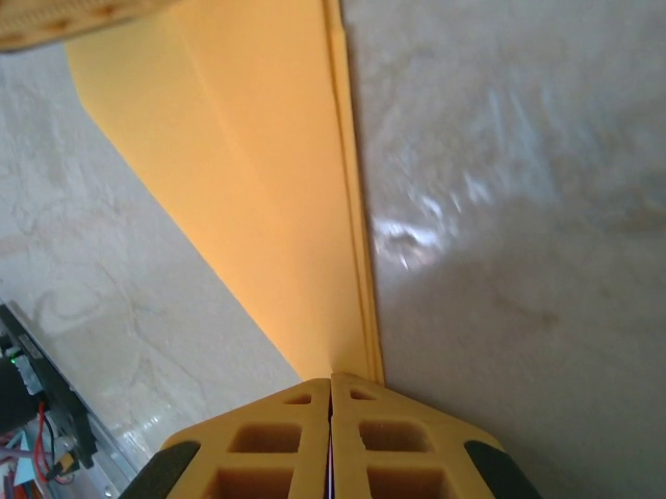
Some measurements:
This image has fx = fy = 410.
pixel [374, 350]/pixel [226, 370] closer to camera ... pixel [374, 350]
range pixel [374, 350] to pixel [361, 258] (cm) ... 2.0
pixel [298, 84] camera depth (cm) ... 7.2
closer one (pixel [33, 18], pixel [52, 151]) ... pixel [33, 18]
